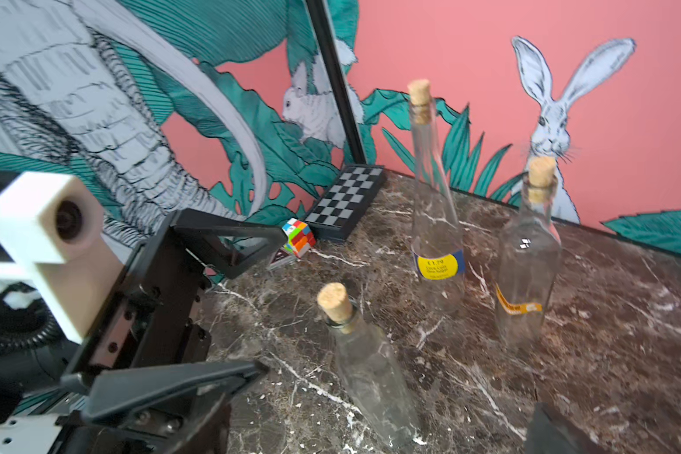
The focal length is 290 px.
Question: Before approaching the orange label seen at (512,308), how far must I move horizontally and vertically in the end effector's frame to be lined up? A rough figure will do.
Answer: 17 cm to the right, then 14 cm down

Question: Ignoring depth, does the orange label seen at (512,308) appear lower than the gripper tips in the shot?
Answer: No

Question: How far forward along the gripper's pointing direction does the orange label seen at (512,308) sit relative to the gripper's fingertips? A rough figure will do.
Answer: Roughly 24 cm

